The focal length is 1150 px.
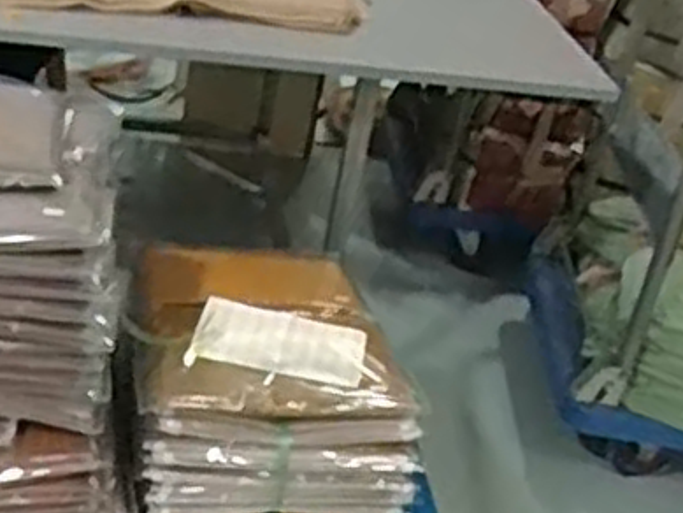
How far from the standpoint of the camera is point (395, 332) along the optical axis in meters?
2.185

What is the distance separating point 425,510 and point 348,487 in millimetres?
170

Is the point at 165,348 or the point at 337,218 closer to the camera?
the point at 165,348

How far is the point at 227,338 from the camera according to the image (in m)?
1.313

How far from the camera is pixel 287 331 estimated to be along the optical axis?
1352mm

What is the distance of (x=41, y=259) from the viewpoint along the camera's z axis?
3.536 ft

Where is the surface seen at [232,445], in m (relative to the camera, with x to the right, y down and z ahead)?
(-0.119, 0.206, 1.246)

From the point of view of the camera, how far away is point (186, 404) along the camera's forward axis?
1.219 m

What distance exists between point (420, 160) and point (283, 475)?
4.393 feet

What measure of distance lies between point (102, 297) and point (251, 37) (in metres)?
0.572

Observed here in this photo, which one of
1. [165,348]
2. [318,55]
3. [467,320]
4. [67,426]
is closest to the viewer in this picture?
[67,426]

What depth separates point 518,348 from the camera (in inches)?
86.46

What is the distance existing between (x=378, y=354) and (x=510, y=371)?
87.0cm

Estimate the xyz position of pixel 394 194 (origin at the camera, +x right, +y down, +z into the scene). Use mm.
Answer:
(114, -139, 2593)

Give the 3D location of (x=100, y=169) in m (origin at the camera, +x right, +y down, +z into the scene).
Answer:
(-0.270, -0.098, 1.268)

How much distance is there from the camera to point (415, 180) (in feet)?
8.172

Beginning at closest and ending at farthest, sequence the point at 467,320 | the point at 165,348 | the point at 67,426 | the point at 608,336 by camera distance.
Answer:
the point at 67,426 < the point at 165,348 < the point at 608,336 < the point at 467,320

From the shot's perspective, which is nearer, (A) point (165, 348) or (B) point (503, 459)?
(A) point (165, 348)

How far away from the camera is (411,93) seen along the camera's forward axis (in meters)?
2.505

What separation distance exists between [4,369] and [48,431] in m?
0.086

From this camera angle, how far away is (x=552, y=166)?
7.442 ft

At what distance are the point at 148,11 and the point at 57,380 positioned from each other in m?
0.597

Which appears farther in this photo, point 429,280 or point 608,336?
point 429,280
